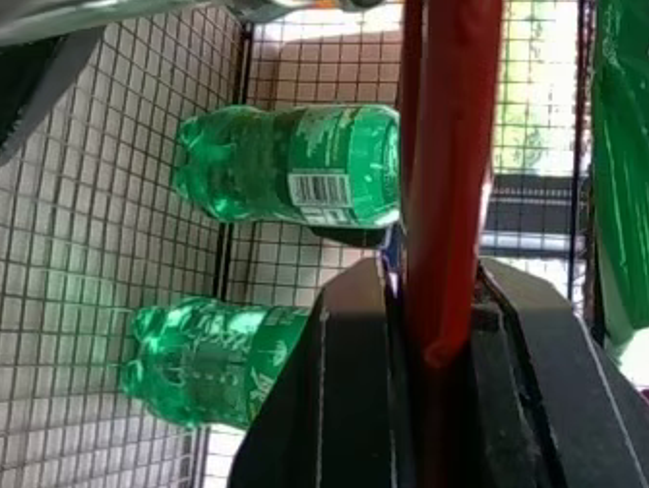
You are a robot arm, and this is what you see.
Measured from the camera, the surface at column 152, row 109 is 0.363 m away.
The distance from the surface at column 132, row 188 to the surface at column 152, row 109 is 0.041 m.
Checking the surface at column 446, row 308 against the surface at column 132, row 188, the one with less depth is the surface at column 446, row 308.
The real-world distance between the surface at column 142, row 233 and the surface at column 558, row 446 is approximately 0.318 m.
